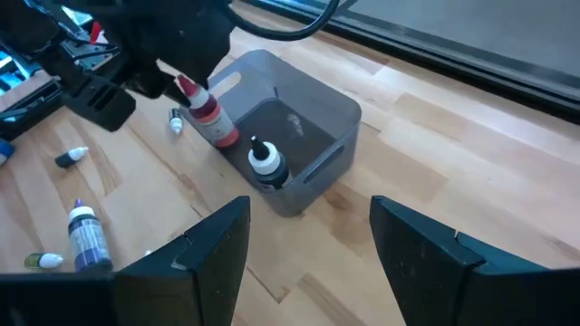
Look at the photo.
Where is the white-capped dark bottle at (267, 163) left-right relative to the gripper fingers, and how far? left 3.0 cm
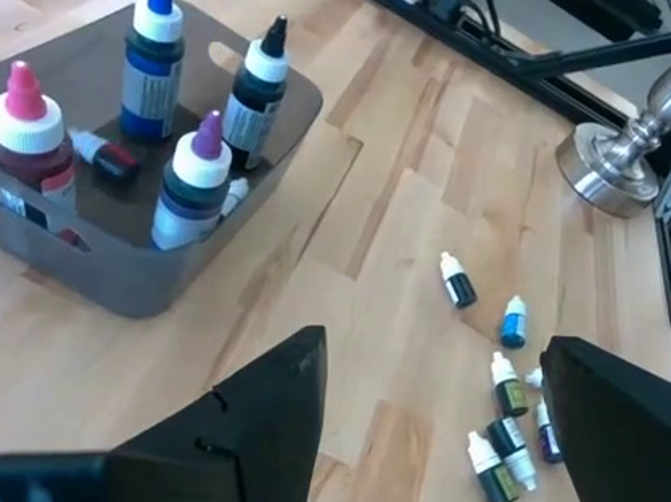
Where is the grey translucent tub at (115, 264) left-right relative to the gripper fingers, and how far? left 14.9 cm
